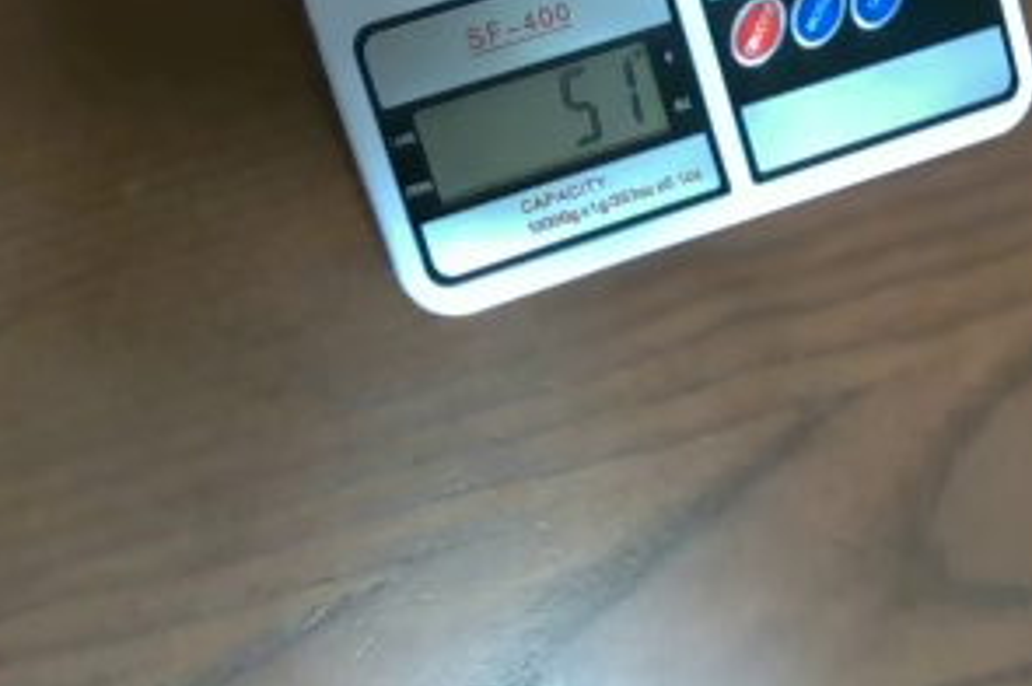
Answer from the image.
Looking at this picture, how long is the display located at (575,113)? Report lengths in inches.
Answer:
2.0 in
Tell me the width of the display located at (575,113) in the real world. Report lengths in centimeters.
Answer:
2.1 cm
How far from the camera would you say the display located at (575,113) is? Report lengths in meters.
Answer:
0.238 m
